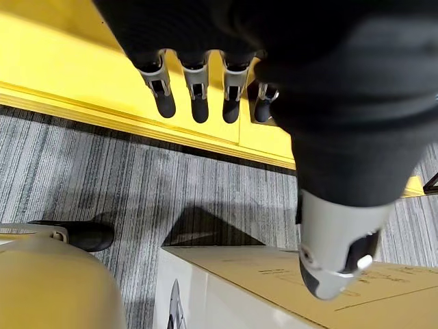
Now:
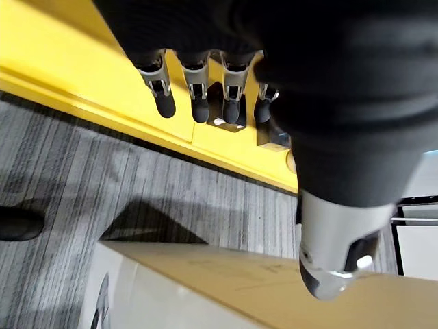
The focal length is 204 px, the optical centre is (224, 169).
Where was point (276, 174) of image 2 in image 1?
hidden
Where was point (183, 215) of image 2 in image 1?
[236, 217]
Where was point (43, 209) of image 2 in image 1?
[112, 221]
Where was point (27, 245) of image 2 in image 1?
[102, 254]
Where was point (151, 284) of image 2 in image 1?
[226, 297]
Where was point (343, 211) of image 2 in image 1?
on the gripper
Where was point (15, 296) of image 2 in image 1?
hidden
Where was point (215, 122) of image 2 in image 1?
hidden
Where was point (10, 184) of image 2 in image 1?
[83, 201]
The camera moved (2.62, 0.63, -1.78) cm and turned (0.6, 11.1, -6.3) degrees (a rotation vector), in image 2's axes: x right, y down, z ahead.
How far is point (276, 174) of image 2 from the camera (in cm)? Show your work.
Same point in image 1: hidden, so can't triangulate
Depth by eye ≈ 66.9 cm
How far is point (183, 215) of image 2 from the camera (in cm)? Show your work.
Same point in image 1: (236, 217)
Lens distortion: small
Corrected for the turn = (236, 217) rotated by (-0.6, -11.1, 6.3) degrees = (191, 219)
Shift in x = 191 - 183 = 8 px, too small to triangulate
Depth by eye ≈ 65.9 cm
